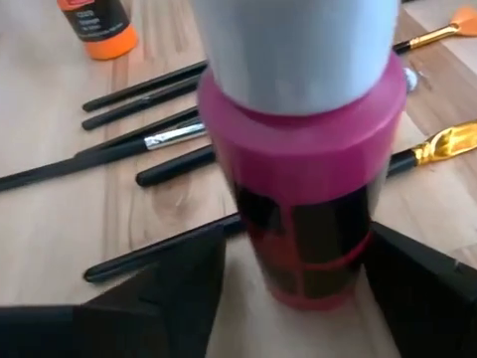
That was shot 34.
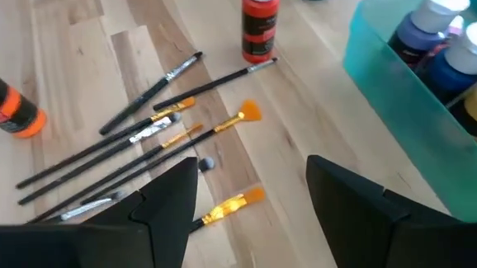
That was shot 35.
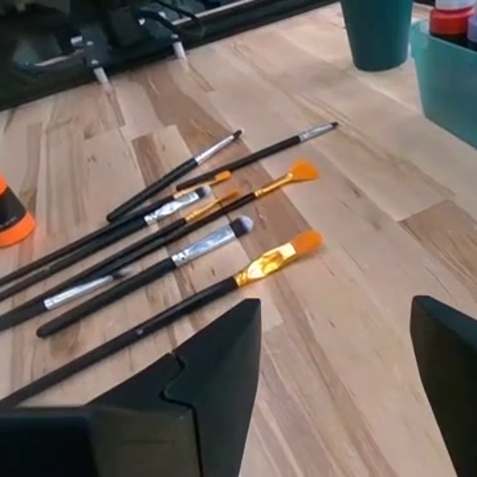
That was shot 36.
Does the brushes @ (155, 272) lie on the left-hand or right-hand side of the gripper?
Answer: Left.
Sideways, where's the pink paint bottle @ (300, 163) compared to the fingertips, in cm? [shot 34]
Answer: Left by 0.6 centimetres.
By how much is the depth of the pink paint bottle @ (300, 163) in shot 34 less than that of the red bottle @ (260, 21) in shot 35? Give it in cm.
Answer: 19.2 centimetres.
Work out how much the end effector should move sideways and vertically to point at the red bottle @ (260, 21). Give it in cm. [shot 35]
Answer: Right by 1.5 centimetres and up by 5.5 centimetres.
